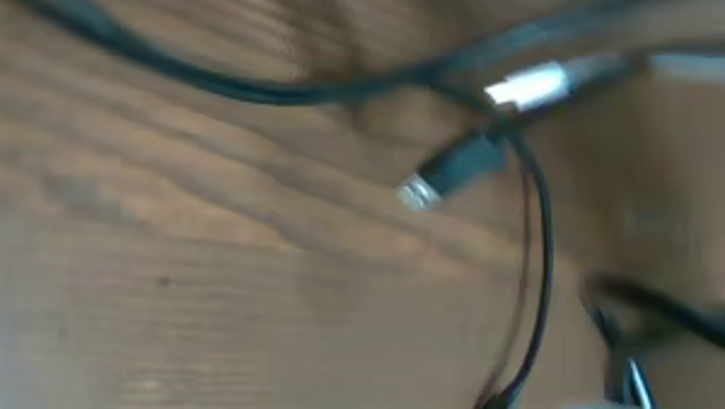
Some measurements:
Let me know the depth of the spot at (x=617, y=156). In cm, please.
Looking through the camera, the spot at (x=617, y=156) is about 43.9 centimetres away.
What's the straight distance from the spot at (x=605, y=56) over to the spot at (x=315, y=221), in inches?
distance from the spot at (x=605, y=56) to the spot at (x=315, y=221) is roughly 8.1 inches
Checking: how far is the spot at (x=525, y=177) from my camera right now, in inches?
Measured from the camera, the spot at (x=525, y=177) is 15.4 inches away.
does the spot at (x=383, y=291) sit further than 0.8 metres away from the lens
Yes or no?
no
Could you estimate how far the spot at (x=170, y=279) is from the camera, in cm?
Seen from the camera, the spot at (x=170, y=279) lies at a depth of 27.0 centimetres.
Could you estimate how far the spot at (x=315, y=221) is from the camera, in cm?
Relative to the camera, the spot at (x=315, y=221) sits at a depth of 31.0 centimetres.
